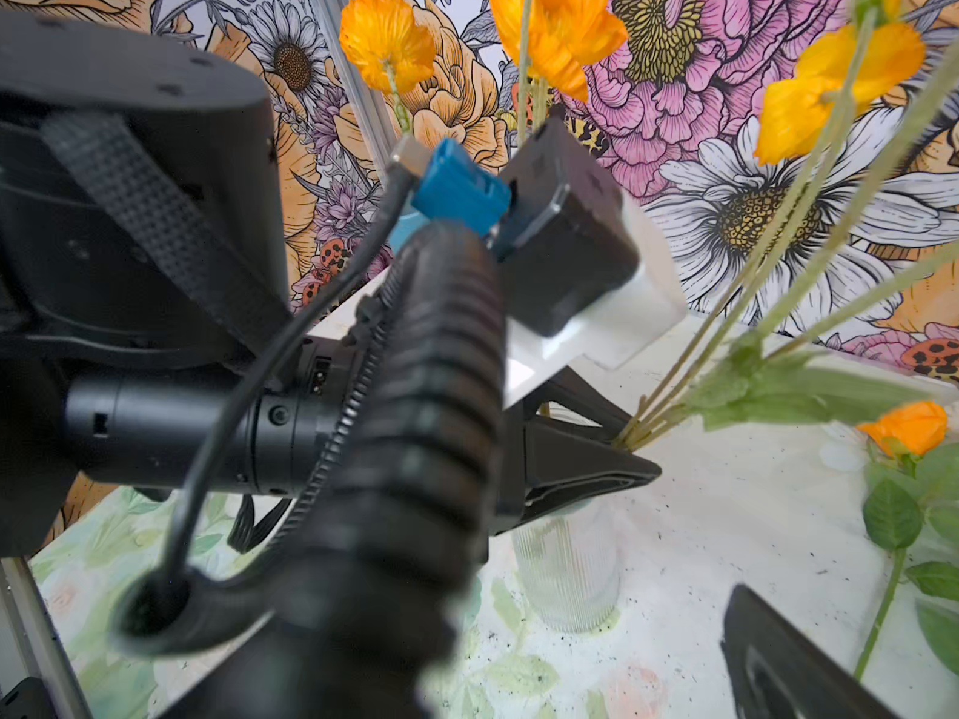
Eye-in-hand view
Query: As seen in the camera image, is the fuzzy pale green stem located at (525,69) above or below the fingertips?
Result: The fuzzy pale green stem located at (525,69) appears above the fingertips in the camera image.
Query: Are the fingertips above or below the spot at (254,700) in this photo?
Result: In the photo, the fingertips are above the spot at (254,700).
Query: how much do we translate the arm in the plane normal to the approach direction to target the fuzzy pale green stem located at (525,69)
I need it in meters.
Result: Move 0.002 meters left and 0.120 meters up to align with the fuzzy pale green stem located at (525,69).
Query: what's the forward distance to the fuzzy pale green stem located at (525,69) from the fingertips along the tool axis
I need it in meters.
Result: Close to 0.156 meters.
